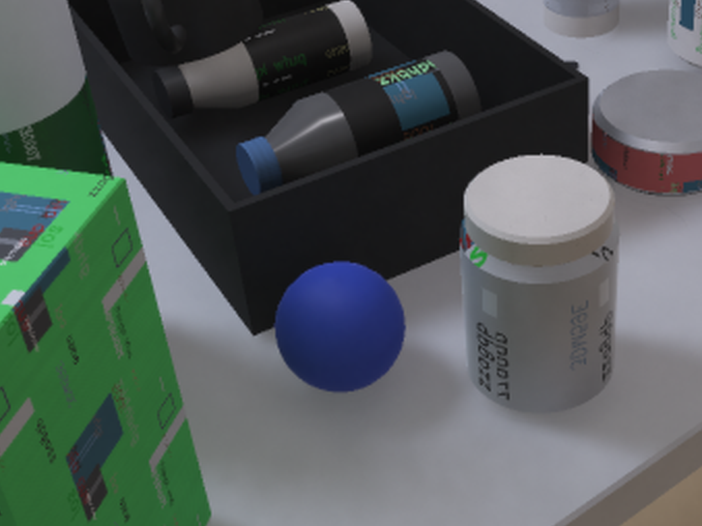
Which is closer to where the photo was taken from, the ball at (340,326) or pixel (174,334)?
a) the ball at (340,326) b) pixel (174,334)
a
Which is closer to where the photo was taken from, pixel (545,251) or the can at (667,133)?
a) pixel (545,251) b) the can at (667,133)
a
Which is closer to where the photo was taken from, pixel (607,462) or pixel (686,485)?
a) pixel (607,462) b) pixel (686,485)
a
